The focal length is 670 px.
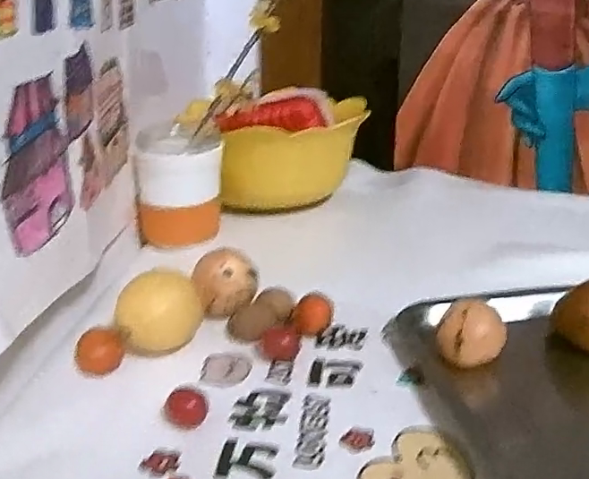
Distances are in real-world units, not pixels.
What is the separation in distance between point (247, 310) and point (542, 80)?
0.772 meters

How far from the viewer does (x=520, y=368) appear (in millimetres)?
419

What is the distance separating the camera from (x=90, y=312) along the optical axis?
0.497 meters

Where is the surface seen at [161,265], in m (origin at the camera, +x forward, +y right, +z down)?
(0.601, -0.122, 0.021)

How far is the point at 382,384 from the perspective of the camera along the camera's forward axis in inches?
16.14

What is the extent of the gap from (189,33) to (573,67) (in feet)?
2.056

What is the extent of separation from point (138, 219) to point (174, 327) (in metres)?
0.231

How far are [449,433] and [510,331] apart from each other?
136 mm

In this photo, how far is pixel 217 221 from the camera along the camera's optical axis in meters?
0.650

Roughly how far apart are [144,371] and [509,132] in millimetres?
821

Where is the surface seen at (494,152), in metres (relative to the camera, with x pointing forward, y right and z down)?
(1.078, 0.331, -0.152)

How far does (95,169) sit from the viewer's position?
50.8 centimetres

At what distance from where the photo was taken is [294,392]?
40.5 cm

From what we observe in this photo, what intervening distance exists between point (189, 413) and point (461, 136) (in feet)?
2.718

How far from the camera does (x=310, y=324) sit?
461 mm

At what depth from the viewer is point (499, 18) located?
99.4cm

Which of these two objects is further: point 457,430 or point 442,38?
point 442,38

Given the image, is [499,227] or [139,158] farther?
[499,227]

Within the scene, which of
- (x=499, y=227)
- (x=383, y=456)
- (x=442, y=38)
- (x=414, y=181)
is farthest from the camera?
(x=442, y=38)

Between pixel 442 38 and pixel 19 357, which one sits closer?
pixel 19 357

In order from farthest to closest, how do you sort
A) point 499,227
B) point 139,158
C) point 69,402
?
point 499,227
point 139,158
point 69,402

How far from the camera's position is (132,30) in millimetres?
596

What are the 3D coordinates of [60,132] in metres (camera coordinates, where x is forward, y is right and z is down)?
(0.447, -0.166, -0.079)
